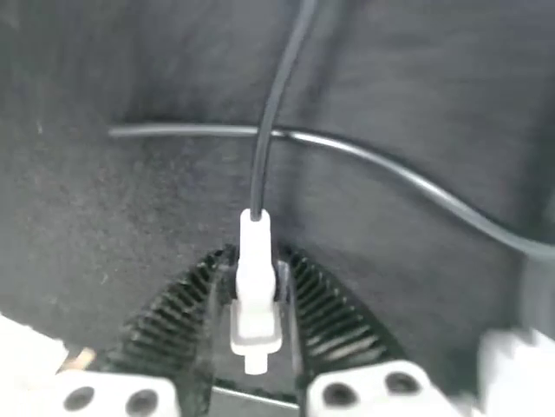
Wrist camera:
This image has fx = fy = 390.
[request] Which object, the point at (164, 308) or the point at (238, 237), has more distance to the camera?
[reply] The farther one is the point at (238, 237).
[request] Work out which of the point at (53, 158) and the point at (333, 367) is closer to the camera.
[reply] The point at (333, 367) is closer.
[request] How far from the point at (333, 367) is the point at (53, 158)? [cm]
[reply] 10.6cm
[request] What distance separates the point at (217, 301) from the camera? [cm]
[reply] Maybe 10.8cm.
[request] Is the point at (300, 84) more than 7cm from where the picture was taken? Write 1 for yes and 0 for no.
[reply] 1
